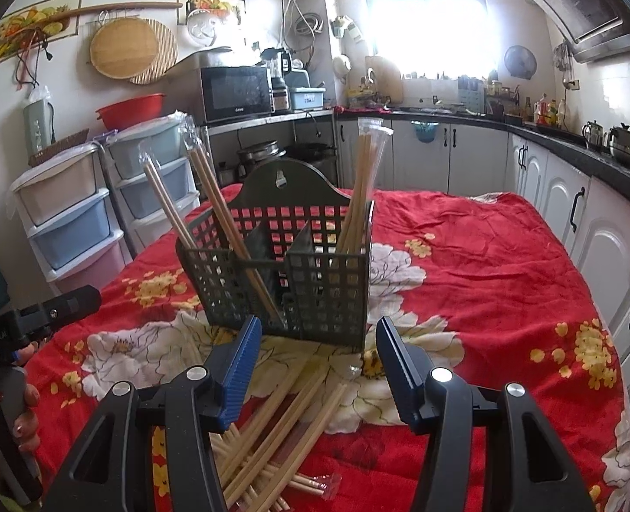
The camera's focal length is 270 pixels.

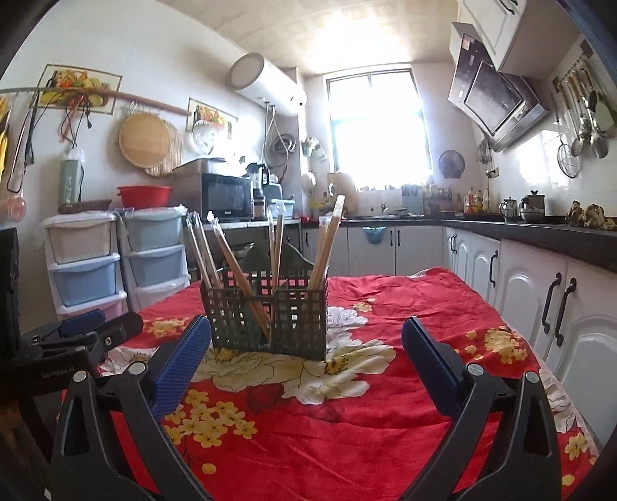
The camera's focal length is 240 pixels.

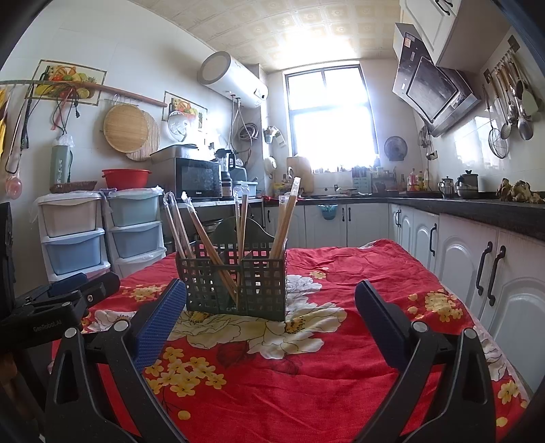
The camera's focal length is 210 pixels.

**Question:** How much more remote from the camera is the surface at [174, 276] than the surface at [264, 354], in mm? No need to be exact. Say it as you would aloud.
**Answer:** two hundred seventy-eight millimetres

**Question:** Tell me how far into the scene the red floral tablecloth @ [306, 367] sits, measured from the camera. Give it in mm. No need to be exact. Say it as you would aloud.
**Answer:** one hundred ninety-three millimetres

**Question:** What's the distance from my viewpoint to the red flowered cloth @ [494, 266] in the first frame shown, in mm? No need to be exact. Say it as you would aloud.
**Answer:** three hundred millimetres

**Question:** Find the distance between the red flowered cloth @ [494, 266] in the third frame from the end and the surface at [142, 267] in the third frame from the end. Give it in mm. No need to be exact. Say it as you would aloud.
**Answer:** five hundred sixty-two millimetres

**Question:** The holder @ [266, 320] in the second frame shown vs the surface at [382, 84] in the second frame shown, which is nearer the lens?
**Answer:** the holder @ [266, 320] in the second frame shown

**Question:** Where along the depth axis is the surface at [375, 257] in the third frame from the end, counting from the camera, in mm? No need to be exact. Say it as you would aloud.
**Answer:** three hundred fifty-eight millimetres

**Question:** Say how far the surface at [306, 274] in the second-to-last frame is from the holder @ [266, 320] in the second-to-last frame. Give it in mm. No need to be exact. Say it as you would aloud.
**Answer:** ninety-three millimetres

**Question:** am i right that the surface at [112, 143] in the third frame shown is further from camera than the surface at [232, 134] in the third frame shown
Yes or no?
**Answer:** no

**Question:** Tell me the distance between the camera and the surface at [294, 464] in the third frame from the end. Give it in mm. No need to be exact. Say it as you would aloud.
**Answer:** one hundred forty millimetres

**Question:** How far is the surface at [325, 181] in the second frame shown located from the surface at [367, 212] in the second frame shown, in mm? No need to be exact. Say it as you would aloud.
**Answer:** five hundred eighty-three millimetres

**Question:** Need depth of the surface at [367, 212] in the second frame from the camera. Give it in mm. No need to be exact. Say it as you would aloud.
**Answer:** two thousand four hundred fifty-one millimetres

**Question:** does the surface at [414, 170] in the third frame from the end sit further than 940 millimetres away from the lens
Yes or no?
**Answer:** yes

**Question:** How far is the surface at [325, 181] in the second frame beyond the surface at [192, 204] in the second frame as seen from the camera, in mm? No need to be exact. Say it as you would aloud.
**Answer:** one thousand four hundred four millimetres

